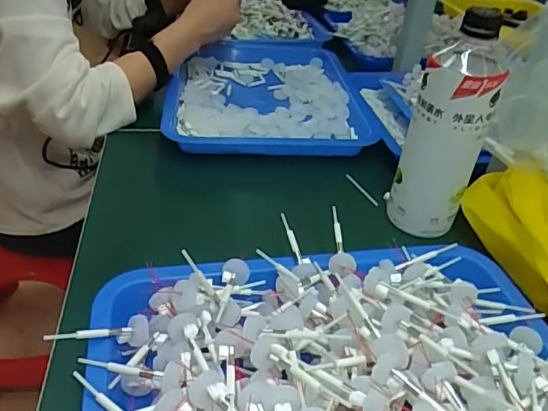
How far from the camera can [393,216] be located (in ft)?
1.690

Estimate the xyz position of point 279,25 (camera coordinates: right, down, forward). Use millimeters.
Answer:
(10, -351, 957)

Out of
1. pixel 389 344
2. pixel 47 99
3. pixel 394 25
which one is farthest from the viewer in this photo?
pixel 394 25

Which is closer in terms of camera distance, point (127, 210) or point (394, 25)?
point (127, 210)

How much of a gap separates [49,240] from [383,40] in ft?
2.155

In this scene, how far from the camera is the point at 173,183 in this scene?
0.578m

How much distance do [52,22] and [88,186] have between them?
12.85 inches

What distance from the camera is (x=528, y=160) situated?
491mm

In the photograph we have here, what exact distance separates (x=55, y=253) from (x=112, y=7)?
44.8 centimetres

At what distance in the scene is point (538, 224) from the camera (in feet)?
1.376

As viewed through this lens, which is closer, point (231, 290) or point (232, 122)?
point (231, 290)

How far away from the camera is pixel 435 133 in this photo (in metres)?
0.447

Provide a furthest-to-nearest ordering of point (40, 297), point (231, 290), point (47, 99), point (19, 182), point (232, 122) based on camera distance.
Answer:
point (40, 297) > point (19, 182) > point (232, 122) > point (47, 99) > point (231, 290)

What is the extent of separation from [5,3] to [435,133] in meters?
0.457

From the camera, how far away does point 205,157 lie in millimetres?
587

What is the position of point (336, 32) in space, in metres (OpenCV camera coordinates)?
(0.110, -0.306, 0.870)

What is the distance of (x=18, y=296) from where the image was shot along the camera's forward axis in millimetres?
1311

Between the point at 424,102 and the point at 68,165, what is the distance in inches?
23.30

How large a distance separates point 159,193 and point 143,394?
28.6 cm

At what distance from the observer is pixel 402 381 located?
0.957 ft

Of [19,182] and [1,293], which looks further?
[1,293]

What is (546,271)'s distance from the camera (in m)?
0.398

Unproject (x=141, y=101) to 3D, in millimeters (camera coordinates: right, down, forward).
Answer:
(-190, -149, 702)
